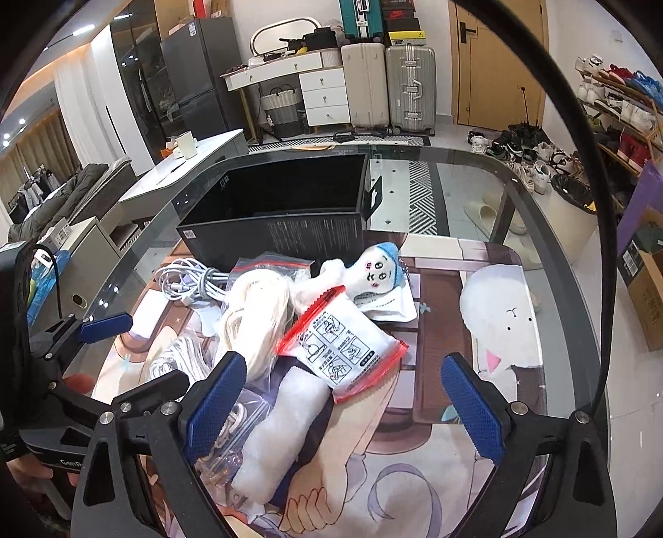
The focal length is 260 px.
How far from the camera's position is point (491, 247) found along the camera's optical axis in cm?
23.8

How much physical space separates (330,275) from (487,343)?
13.5 centimetres

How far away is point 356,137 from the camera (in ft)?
5.371

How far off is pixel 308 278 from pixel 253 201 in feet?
0.593

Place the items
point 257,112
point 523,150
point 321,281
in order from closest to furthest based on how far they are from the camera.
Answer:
point 321,281
point 523,150
point 257,112

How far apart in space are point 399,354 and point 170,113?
9.641ft

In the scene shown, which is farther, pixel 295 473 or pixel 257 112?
pixel 257 112

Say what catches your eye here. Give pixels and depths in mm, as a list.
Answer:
- red-edged printed pouch (344,348): 153 mm
- plush doll (373,273): 189 mm
- fluffy white foam roll (282,431): 127 mm

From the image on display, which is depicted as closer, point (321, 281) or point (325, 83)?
point (321, 281)

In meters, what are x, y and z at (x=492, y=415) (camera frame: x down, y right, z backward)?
(0.040, 0.046, -0.062)

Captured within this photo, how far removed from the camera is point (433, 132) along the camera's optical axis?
1.559 m

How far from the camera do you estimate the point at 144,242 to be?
0.375 m

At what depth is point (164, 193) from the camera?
2.632 feet

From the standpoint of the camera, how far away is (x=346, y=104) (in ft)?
5.059

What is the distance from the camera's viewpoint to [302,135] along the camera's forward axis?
1843 millimetres

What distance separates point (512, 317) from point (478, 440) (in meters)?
0.158

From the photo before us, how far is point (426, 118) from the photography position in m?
1.476

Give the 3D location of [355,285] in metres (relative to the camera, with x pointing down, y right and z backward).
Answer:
(-0.001, 0.009, -0.188)
